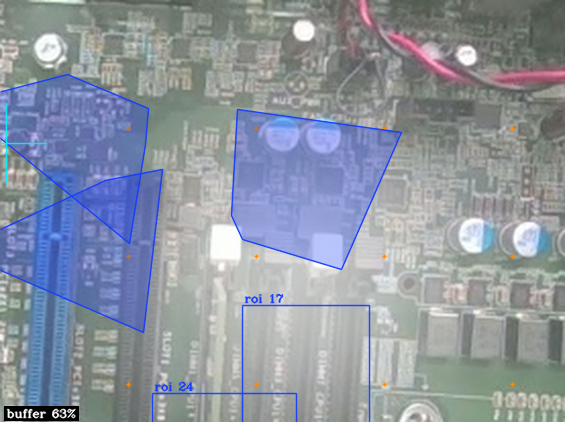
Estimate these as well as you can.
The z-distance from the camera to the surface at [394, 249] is 7.8 inches.
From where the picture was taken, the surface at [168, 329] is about 7.5 inches away.
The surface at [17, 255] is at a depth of 7.3 inches.
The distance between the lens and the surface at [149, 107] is 7.6 inches.
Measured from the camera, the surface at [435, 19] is 7.9 inches away.
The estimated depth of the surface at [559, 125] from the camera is 7.7 inches.
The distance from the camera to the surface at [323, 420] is 7.6 inches.
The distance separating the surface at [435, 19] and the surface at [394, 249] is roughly 2.2 inches.
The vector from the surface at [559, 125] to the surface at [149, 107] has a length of 3.8 inches.
